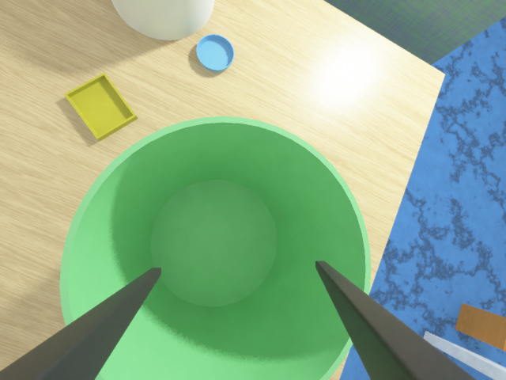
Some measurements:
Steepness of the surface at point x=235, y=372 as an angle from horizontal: 87°
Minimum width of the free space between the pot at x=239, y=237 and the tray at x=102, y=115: 11.0cm
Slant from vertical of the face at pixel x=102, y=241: 3°
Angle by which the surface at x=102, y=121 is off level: 0°
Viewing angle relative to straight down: 12°
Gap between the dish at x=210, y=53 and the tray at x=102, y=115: 12.1cm
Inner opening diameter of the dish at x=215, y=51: 5.3cm
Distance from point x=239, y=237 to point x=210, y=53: 28.0cm
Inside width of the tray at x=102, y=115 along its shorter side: 5.4cm
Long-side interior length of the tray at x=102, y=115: 6.7cm
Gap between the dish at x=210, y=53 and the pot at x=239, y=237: 15.4cm
